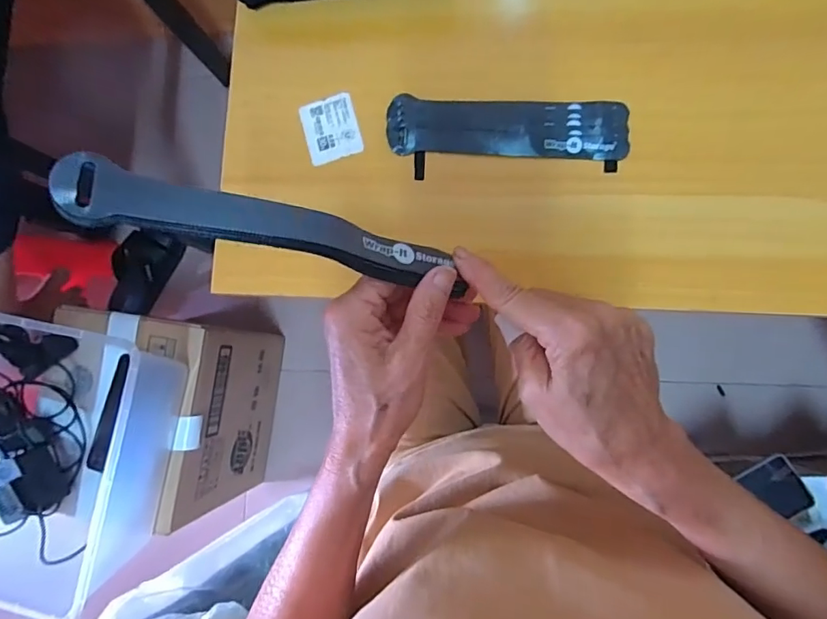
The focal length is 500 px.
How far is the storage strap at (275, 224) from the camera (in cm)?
25.0
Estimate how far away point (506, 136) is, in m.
0.418
